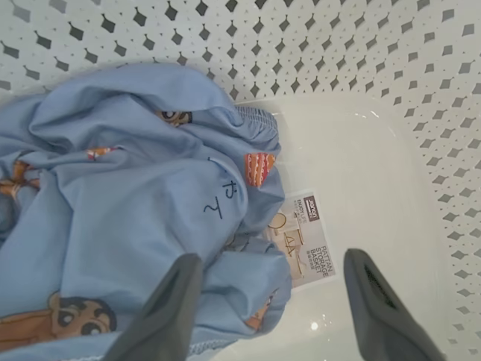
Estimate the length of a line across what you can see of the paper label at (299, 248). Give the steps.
Real size ≈ 4.9 cm
Edge pixels: (286, 199), (309, 282)
Size in pixels = √((309 − 286)² + (282 − 199)²) = 86 px
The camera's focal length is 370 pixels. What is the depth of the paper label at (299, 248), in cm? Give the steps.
Distance = focal length × real size ÷ size in pixels = 370 × 4.9 ÷ 86 = 21.1 cm
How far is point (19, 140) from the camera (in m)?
0.144
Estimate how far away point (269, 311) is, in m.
0.174
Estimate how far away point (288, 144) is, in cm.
21.8
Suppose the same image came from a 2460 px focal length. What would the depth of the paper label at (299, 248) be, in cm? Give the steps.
Distance = focal length × real size ÷ size in pixels = 2460 × 4.9 ÷ 86 = 140.2 cm
